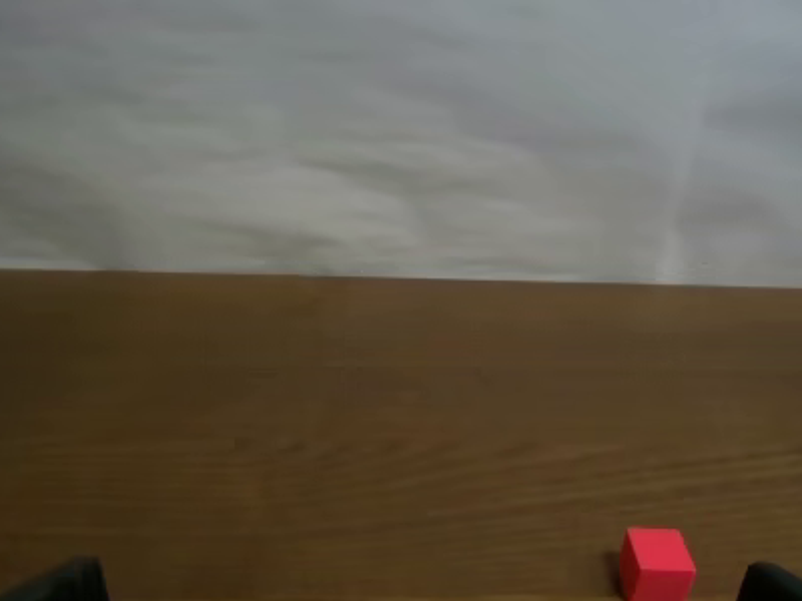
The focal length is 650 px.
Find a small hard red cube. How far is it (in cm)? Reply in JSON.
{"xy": [656, 563], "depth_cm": 29.7}
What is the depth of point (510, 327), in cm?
55.6
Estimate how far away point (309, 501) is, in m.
0.362
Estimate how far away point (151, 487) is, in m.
0.367
